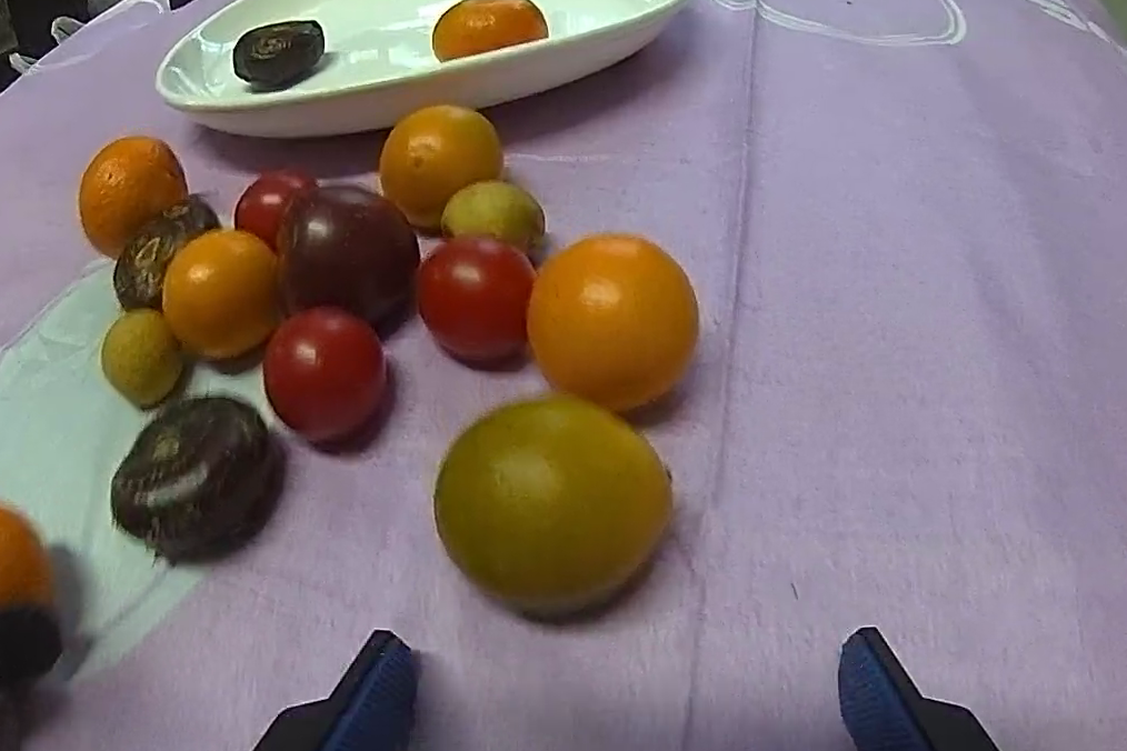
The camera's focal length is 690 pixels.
Q: Suppose a sound pulse were emitted from the camera. Which would it hit sooner, the yellow-green round fruit at pixel 554,502 or the green-yellow fruit at pixel 491,207?
A: the yellow-green round fruit
Q: If y coordinates were measured upward from the bottom edge of the photo, which of the green-yellow fruit at pixel 491,207 or the yellow-green round fruit at pixel 554,502 would have the smaller y?
A: the yellow-green round fruit
